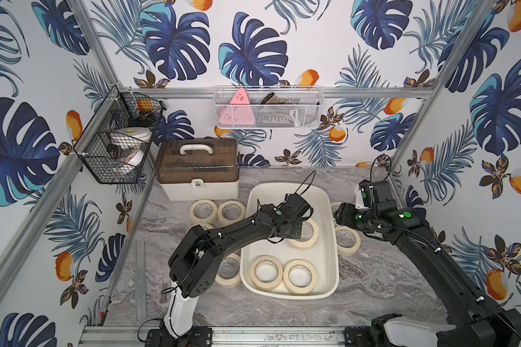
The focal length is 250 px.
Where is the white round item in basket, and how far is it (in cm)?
(130, 139), 81.0 cm
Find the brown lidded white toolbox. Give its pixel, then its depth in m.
(188, 169), 0.935 m
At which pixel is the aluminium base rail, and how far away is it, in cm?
(249, 345), 76.6 cm
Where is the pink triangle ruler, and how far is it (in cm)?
(239, 112), 88.8 cm
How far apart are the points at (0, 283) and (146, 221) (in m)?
0.551
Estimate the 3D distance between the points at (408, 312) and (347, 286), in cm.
19.9
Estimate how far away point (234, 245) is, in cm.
54.4
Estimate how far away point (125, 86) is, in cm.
94.5
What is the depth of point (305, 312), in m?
0.819
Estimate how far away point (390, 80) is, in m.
0.935
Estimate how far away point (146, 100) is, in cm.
96.1
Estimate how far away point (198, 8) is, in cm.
75.2
